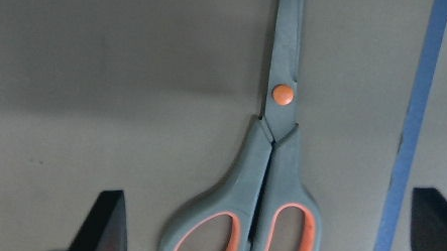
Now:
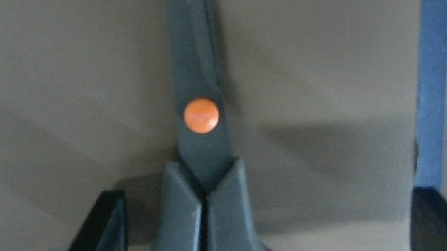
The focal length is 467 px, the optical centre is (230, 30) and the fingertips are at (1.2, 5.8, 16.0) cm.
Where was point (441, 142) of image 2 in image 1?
[417, 137]
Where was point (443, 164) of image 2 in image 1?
[416, 151]
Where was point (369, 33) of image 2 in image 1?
[389, 61]
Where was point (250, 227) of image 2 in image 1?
[297, 167]
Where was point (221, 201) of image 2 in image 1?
[283, 148]
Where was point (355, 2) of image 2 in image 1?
[384, 41]
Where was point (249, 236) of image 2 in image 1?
[296, 172]
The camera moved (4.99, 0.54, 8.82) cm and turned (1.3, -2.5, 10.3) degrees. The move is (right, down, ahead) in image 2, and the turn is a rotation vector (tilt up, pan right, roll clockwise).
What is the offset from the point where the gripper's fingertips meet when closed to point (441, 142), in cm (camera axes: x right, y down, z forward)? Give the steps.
Match in image 1: (417, 137)
Lens distortion: small
Without the rotation = (417, 137) rotated by (-1.3, 2.5, -10.3) degrees = (460, 112)
Shift in y = 112 − 142 = -30 px
Pixels from centre = 112 − 30 = 82 px
Depth = (focal length × move down − pixels from centre × move ahead) ÷ shift = (467 × 0.54 − 82 × 8.82) ÷ (-30) = (252.18 − 723.24) ÷ (-30) = -471.06 ÷ (-30) = 15.7 cm
Right of the camera = (x − centre x) × depth ÷ focal length = (441 − 230) × 15.7 ÷ 467 = 7.1 cm
Down from the camera = (y − centre y) × depth ÷ focal length = (142 − 30) × 15.7 ÷ 467 = 3.8 cm
From the fingertips = (right, down, depth) − fingertips = (7.1, 3.8, 15.7) − (1.2, 5.8, 16.0) = (5.9, -2.0, -0.3) cm
Between the fingers? no
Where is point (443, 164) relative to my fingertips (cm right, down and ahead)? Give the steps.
Match in image 1: (416, 151)
Lens distortion: small
Without the rotation = (416, 151) rotated by (-1.3, 2.5, -10.3) degrees = (461, 127)
Shift in y = 127 − 164 = -37 px
Pixels from centre = 127 − 30 = 97 px
Depth = (focal length × move down − pixels from centre × move ahead) ÷ shift = (467 × 0.54 − 97 × 8.82) ÷ (-37) = (252.18 − 855.54) ÷ (-37) = -603.36 ÷ (-37) = 16.3 cm
Right of the camera = (x − centre x) × depth ÷ focal length = (443 − 230) × 16.3 ÷ 467 = 7.4 cm
Down from the camera = (y − centre y) × depth ÷ focal length = (164 − 30) × 16.3 ÷ 467 = 4.7 cm
From the fingertips = (right, down, depth) − fingertips = (7.4, 4.7, 16.3) − (1.2, 5.8, 16.0) = (6.2, -1.1, 0.3) cm
Between the fingers? no
